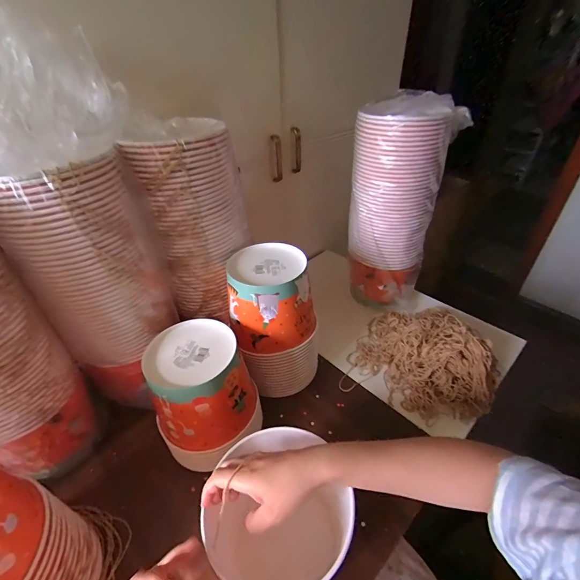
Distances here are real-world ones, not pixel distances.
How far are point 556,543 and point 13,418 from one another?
1.920ft

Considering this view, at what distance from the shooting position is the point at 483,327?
76.6 cm

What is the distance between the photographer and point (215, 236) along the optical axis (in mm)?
518

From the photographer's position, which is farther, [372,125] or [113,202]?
[372,125]

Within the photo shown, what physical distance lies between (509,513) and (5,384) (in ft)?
1.869

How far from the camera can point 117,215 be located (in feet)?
1.334

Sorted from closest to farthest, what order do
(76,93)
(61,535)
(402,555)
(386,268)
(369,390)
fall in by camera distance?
(61,535) < (76,93) < (402,555) < (369,390) < (386,268)

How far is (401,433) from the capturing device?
21.61 inches

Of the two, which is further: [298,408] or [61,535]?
[298,408]

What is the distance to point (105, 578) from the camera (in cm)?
40.4

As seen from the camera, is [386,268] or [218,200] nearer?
[218,200]

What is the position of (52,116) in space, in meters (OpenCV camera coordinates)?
(-0.285, -0.208, 0.379)

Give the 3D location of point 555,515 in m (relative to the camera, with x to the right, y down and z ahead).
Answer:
(0.226, 0.192, 0.270)

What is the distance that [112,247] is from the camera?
412 mm

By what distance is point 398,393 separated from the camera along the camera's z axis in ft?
1.977

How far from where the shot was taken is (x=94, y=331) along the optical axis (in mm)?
469

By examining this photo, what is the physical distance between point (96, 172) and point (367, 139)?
1.474ft

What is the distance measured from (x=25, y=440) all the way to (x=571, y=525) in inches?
24.59

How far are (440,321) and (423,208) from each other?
0.784ft

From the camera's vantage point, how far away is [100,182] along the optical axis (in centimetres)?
37.8

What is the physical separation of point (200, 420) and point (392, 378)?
1.238 ft

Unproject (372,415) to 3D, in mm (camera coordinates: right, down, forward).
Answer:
(150, 228, 573)

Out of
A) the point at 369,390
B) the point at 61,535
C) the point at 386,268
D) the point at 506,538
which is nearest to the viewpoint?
the point at 506,538
